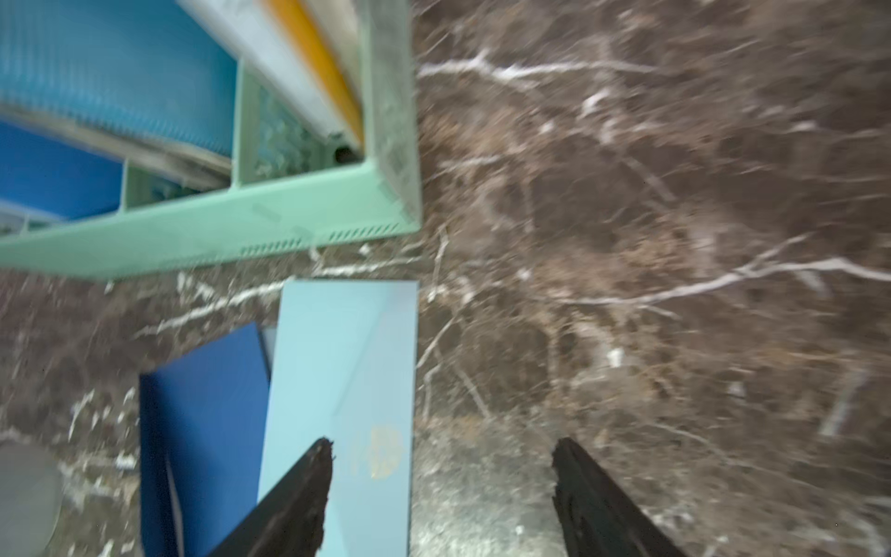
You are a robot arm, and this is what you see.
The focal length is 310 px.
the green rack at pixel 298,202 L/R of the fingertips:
left
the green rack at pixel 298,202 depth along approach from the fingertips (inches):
4.8
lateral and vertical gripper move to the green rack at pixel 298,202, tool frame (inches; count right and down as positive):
-3.4, -1.7
